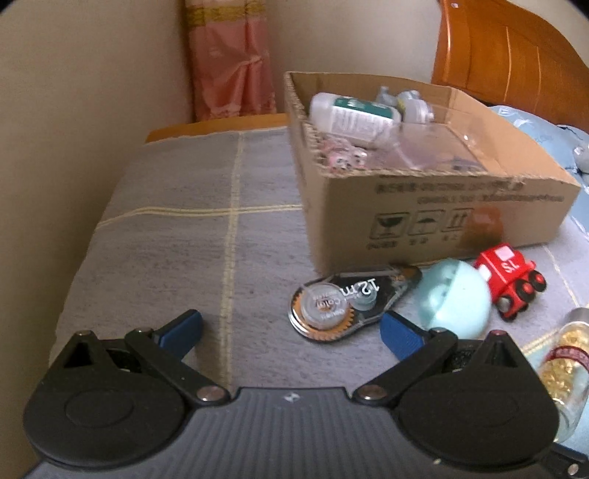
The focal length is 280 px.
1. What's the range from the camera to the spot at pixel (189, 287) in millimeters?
About 165 mm
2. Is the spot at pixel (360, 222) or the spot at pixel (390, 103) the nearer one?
The spot at pixel (360, 222)
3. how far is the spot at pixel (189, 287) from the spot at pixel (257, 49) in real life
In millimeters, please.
About 739 mm
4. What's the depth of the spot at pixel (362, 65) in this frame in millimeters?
About 926 mm
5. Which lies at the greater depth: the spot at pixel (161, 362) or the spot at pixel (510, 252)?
The spot at pixel (510, 252)
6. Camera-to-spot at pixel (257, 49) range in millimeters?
About 621 mm
